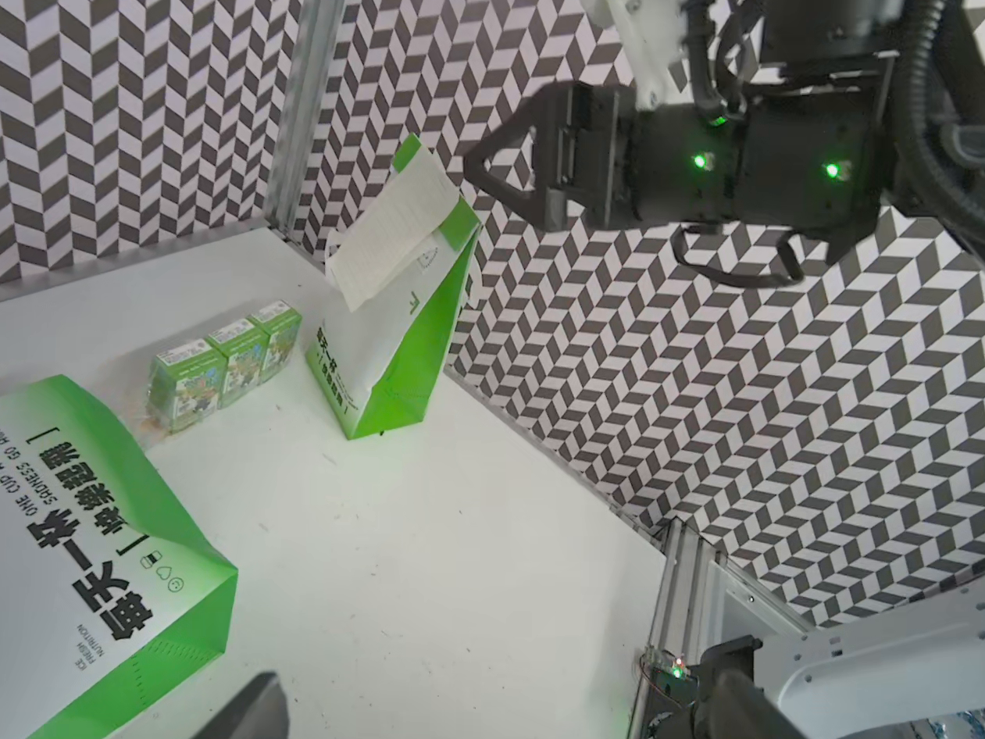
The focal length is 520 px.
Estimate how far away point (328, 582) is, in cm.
45.9
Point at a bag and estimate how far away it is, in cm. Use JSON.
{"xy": [397, 269], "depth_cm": 45.1}
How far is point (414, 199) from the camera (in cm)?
44.2
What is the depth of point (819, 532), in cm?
65.0
